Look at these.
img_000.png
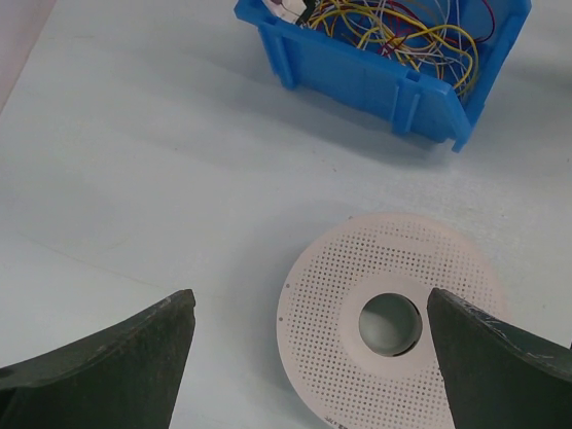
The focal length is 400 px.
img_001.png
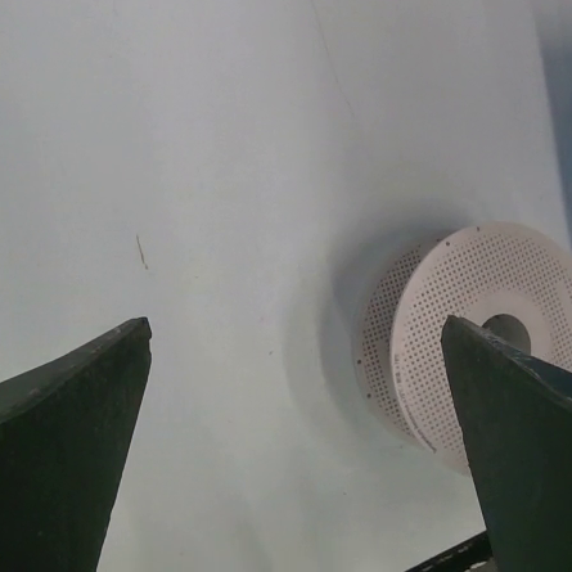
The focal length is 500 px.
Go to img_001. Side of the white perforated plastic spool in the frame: right.
